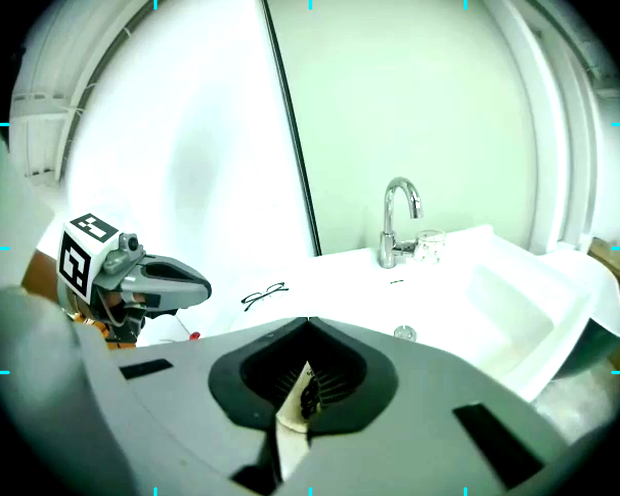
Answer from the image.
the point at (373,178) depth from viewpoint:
21 inches.
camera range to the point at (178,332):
26 inches.
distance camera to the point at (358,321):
17 inches.
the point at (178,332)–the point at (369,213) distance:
46 inches.
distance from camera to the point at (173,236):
22 inches.
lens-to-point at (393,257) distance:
16 inches.
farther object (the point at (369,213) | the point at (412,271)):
The point at (369,213).
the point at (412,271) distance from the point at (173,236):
36 inches.
